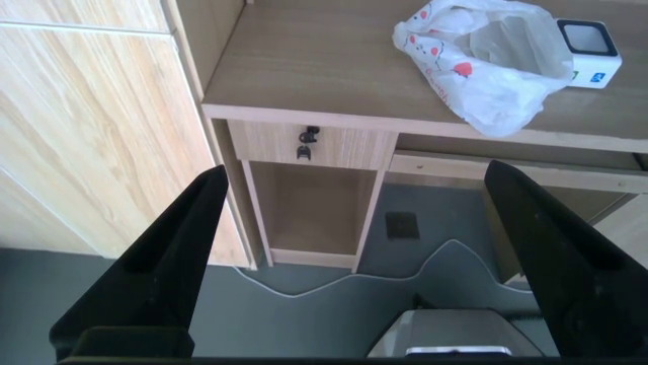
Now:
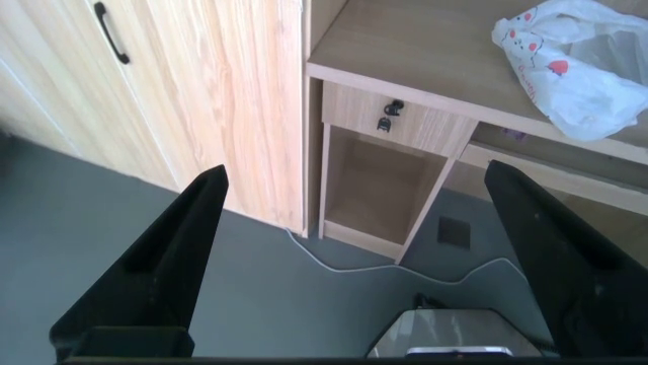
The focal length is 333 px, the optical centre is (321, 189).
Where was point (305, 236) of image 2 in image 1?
[254, 268]
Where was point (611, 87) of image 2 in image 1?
[514, 82]
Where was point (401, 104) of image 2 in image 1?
[316, 130]
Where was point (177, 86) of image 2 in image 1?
[56, 151]
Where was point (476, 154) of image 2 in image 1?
[404, 162]
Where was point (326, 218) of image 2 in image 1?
[271, 246]
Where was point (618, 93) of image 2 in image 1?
[522, 87]
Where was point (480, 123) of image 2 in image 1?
[400, 134]
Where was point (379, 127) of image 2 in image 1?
[299, 155]
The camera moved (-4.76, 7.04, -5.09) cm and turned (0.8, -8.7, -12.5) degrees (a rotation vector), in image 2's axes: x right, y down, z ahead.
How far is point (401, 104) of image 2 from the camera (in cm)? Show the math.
Match in image 1: (316, 130)
Lens distortion: small
Without the rotation = (316, 130) rotated by (-0.8, 8.7, 12.5) degrees = (379, 140)
Disparity in y = 140 - 104 = 36 px
Pixels from centre = 140 - 189 = -49 px
Depth = (focal length · move down - pixels from centre · move ahead) / disparity = (333 · 7.04 - (-49) · (-5.09)) / 36 = (2344.32 - 249.41) / 36 = 2094.91 / 36 = 58.2 cm
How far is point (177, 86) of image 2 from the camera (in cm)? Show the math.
Match in image 1: (56, 151)
Lens distortion: small
Without the rotation = (56, 151) rotated by (-0.8, 8.7, 12.5) degrees = (142, 113)
Disparity in x = 142 - 177 = -35 px
Pixels from centre = 142 - 321 = -179 px
Depth = (focal length · move right - pixels from centre · move ahead) / disparity = (333 · (-4.76) - (-179) · (-5.09)) / (-35) = (-1585.08 - 911.11) / (-35) = -2496.19 / (-35) = 71.3 cm
